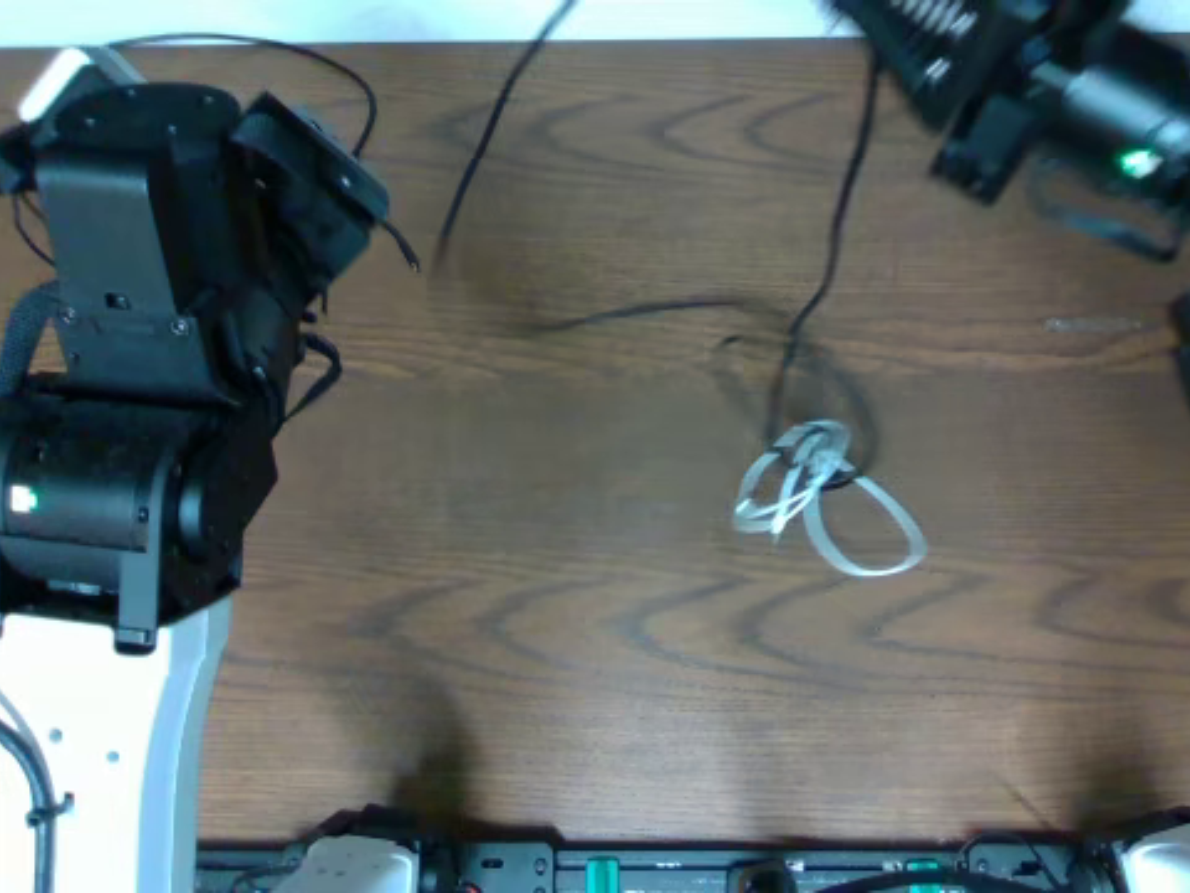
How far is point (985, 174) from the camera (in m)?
0.416
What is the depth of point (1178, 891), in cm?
61.9
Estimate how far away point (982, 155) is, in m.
0.415
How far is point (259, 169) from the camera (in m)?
0.466
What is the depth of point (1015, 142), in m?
0.406
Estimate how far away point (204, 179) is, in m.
0.361
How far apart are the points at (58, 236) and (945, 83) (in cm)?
31.5
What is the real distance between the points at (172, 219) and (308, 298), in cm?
14.9
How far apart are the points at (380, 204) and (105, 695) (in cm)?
24.7
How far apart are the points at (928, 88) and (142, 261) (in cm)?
28.9
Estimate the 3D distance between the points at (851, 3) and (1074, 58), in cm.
9.5
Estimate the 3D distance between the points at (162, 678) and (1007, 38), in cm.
35.7
